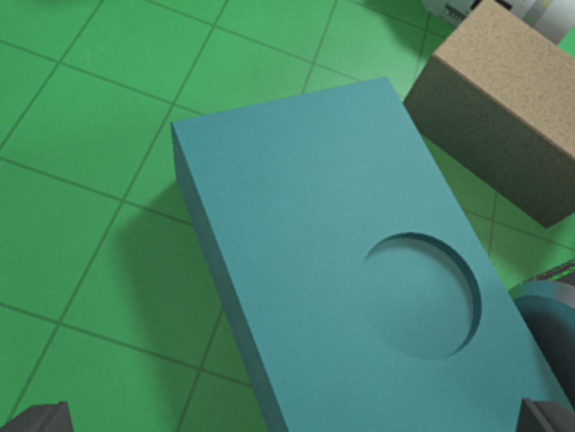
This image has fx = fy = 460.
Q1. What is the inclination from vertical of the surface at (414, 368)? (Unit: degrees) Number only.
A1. 90

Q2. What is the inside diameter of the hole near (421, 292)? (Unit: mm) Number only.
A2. 44

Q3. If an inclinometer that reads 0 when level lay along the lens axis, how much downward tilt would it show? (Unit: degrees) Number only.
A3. 63

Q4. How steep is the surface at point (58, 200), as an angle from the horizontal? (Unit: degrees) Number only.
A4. 0

